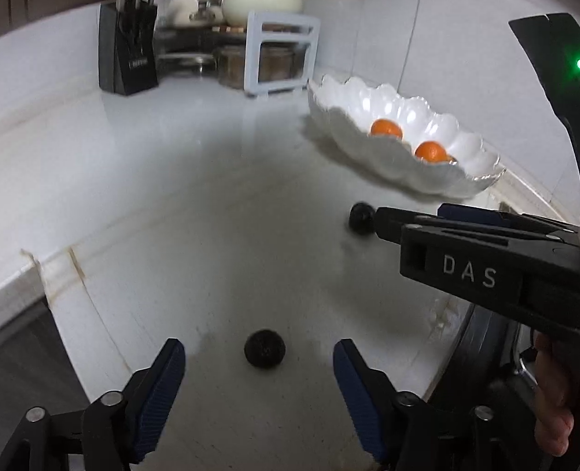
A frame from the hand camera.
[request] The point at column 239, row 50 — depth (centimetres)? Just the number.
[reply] 43.4
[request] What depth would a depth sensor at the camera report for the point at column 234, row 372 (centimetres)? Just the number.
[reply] 14.1
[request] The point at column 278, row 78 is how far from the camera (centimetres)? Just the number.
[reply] 50.3
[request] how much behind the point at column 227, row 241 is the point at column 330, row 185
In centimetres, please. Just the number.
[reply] 7.8
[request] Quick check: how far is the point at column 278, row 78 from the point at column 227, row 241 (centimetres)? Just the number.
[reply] 43.3
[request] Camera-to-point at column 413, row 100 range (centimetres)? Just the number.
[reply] 42.4
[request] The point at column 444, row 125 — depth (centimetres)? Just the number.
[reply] 40.2
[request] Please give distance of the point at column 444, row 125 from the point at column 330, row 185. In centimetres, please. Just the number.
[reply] 28.3
